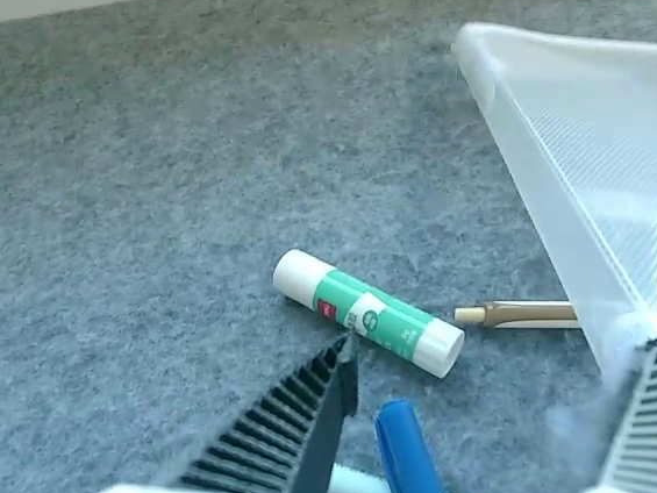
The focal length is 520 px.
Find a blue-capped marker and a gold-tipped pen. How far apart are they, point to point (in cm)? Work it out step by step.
Blue-capped marker: pixel (407, 464), depth ~ 16.7 cm
Gold-tipped pen: pixel (518, 316), depth ~ 20.9 cm
Difference across the image ~ 6.3 cm
Depth difference = 20.9 - 16.7 = 4.2 cm
Straight-line distance = sqrt(difference across the image**2 + depth difference**2) = sqrt(6.3**2 + 4.2**2) = 7.6 cm
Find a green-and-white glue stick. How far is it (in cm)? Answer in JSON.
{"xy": [366, 314], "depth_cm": 20.7}
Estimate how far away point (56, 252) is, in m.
0.262
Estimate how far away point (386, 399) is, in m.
0.203
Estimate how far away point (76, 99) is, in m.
0.334
